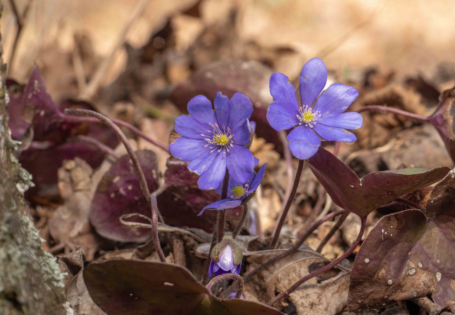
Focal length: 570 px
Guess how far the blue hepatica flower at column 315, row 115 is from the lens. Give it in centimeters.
15.9 centimeters.

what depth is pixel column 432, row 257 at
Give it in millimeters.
168 millimeters.

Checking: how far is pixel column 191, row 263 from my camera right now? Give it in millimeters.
196 millimeters.

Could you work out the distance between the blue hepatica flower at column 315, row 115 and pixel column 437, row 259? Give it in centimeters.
5.7 centimeters.

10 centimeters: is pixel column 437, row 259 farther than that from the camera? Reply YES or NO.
YES.

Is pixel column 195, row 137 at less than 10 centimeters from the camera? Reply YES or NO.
NO.

